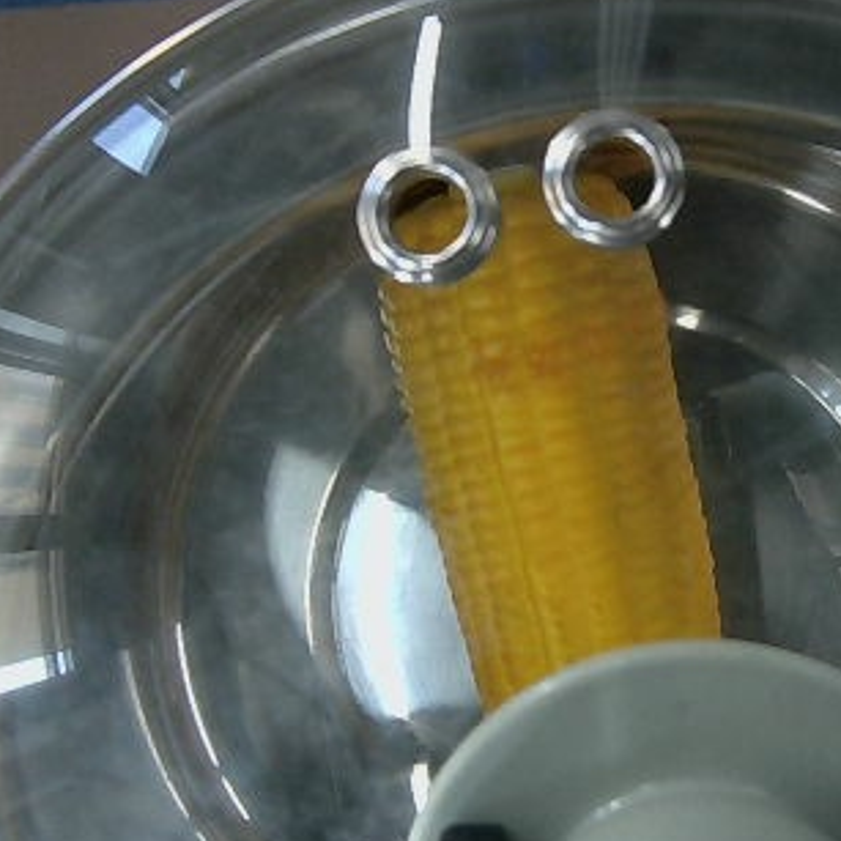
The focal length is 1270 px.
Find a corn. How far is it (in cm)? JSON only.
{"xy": [538, 365], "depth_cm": 21.2}
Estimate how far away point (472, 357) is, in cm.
21.4
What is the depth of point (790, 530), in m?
0.284
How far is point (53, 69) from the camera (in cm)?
29.0
